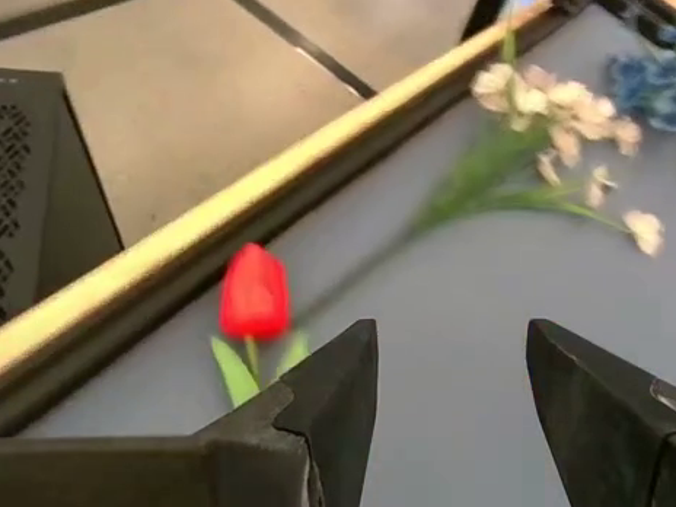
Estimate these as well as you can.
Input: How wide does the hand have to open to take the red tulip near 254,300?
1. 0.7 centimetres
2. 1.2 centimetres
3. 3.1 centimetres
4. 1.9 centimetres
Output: 3
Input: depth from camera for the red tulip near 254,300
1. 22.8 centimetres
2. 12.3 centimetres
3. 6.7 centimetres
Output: 1
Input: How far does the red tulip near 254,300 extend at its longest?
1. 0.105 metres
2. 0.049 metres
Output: 2
